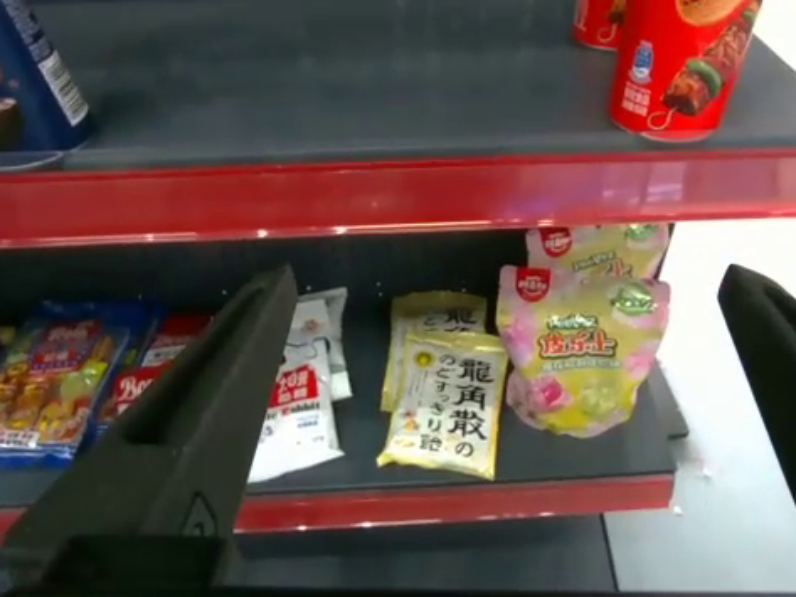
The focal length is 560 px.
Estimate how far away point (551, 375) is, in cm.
61.8
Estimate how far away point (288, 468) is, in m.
0.628
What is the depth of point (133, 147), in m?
0.309
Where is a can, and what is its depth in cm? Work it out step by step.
Location: (687, 36)
Edges: (617, 52), (738, 76)
Apparent size = √((738 - 617)² + (76 - 52)²) = 123 px
Physical size ≈ 6.3 cm
Distance from the camera = focal length · physical size / apparent size = 560 · 6.3 / 123 = 28.7 cm
